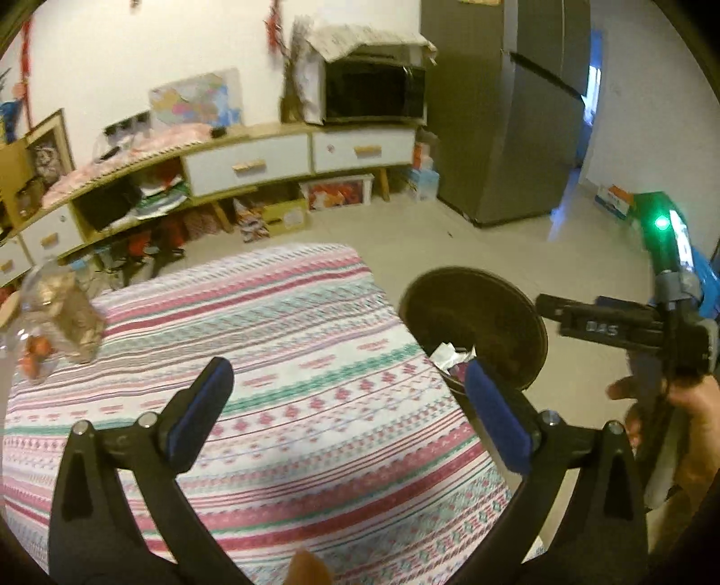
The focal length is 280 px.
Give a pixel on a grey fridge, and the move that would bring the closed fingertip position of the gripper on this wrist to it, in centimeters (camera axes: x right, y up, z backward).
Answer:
(508, 113), offset (60.6, 67.2, -63.6)

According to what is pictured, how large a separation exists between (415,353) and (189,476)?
29.2cm

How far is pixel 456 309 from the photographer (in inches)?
20.34

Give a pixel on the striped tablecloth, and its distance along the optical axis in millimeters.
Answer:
(278,315), 352 millimeters

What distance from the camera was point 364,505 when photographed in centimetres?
18.5

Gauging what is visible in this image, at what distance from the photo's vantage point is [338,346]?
1.043ft

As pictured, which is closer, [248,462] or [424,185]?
[248,462]

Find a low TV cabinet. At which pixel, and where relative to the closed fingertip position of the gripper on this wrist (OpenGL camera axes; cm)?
(270, 161), offset (-28.6, 48.4, -79.9)

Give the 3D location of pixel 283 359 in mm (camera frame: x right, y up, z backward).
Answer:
(-73, -88, -303)

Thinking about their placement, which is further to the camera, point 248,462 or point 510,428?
point 248,462

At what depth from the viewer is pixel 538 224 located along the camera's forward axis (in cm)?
124.1

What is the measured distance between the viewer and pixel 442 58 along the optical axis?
0.898 meters

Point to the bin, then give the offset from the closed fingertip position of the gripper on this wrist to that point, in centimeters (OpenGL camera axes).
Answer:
(486, 311), offset (27.1, -2.1, -36.1)

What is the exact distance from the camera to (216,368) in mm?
95

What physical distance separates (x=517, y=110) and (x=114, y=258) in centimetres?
167.3

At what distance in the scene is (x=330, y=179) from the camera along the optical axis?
3.674 feet

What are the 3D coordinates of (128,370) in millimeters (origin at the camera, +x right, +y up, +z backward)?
(-287, -116, -265)

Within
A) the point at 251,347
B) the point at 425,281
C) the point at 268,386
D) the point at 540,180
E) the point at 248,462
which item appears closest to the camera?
the point at 248,462

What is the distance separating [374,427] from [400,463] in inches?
1.80

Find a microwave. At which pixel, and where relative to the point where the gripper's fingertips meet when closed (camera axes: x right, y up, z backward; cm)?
(373,90), offset (9.6, 74.7, -71.6)

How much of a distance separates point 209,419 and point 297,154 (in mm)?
1031

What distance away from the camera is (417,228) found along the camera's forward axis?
3.680ft
